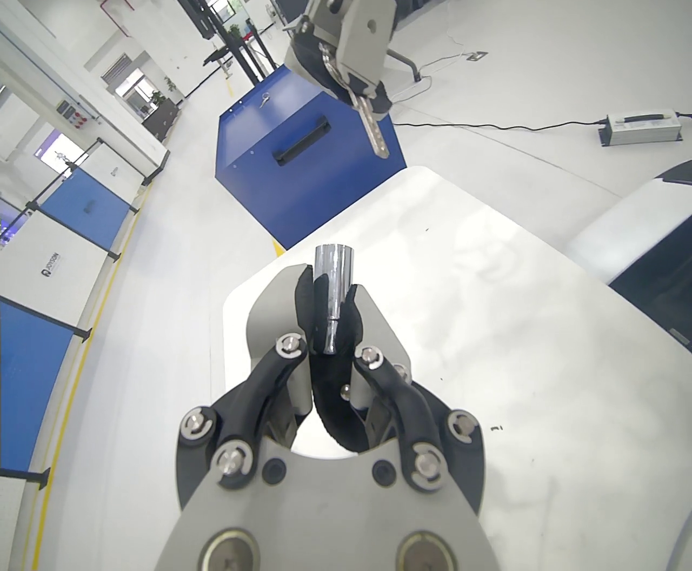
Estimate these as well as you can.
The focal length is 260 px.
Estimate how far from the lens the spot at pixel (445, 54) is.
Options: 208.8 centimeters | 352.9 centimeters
208.8 centimeters
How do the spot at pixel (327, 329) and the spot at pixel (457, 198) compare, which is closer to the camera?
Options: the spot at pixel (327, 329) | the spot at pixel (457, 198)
the spot at pixel (327, 329)
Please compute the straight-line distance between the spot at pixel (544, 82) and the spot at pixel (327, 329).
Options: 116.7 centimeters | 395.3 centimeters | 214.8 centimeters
214.8 centimeters
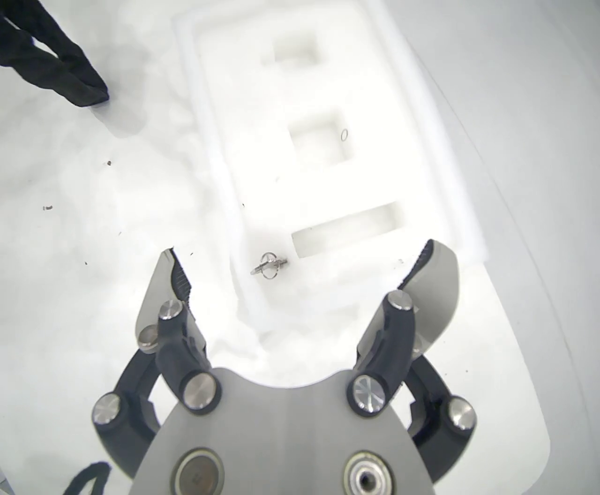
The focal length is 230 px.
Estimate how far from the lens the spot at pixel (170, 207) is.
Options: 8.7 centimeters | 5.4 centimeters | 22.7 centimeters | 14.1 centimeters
22.7 centimeters
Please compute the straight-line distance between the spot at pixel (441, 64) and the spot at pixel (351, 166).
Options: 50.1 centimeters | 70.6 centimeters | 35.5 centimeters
35.5 centimeters
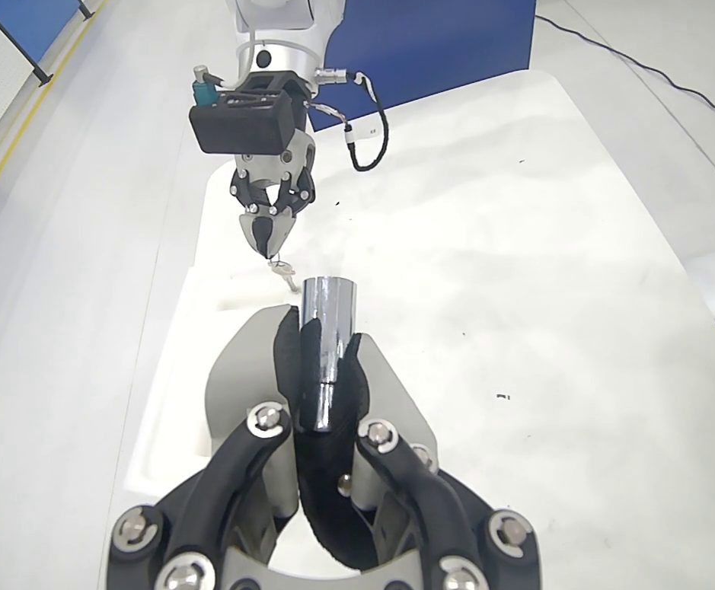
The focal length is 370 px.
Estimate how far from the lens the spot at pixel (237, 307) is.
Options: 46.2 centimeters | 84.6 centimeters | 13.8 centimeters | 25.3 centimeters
46.2 centimeters
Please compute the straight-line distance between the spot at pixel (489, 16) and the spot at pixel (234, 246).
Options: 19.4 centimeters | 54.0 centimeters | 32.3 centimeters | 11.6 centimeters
54.0 centimeters
